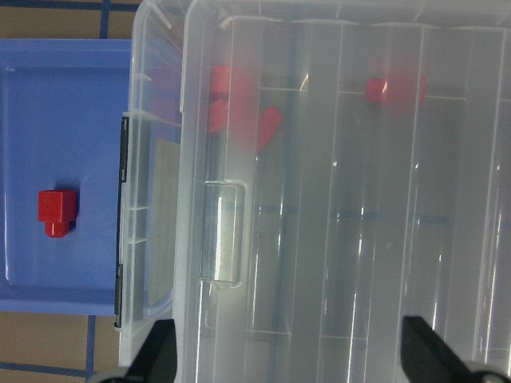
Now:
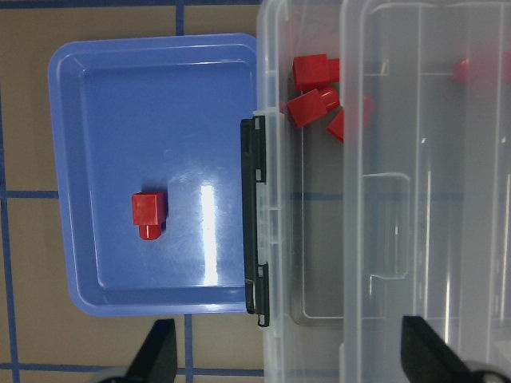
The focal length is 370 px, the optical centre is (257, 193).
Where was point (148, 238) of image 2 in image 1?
[53, 235]
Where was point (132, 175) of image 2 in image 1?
[46, 172]
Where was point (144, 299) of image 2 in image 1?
[47, 297]
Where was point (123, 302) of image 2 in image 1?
[25, 298]
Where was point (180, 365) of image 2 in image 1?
[79, 367]
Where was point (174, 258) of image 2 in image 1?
[82, 258]
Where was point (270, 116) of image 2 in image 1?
[134, 117]
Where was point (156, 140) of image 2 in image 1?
[72, 139]
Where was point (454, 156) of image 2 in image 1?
[363, 176]
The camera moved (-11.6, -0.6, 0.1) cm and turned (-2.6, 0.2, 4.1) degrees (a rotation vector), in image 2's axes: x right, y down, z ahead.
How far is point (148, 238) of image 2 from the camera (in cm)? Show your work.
Same point in image 1: (53, 235)
Lens distortion: small
Without the rotation = (53, 235) rotated by (2.6, -0.2, -4.1) degrees = (55, 233)
Parallax in x = 55 − 148 = -93 px
Pixels from centre = 55 − 257 = -202 px
Depth = (focal length × move right − pixels from centre × move ahead) / parallax = (370 × (-11.6) − (-202) × 0.1) / (-93) = (-4292 − (-20.2)) / (-93) = -4271.8 / (-93) = 45.9 cm
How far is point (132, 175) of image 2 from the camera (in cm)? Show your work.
Same point in image 1: (46, 172)
Lens distortion: small
Without the rotation = (46, 172) rotated by (2.6, -0.2, -4.1) degrees = (42, 170)
Parallax in x = 42 − 132 = -90 px
Pixels from centre = 42 − 257 = -215 px
Depth = (focal length × move right − pixels from centre × move ahead) / parallax = (370 × (-11.6) − (-215) × 0.1) / (-90) = (-4292 − (-21.5)) / (-90) = -4270.5 / (-90) = 47.5 cm
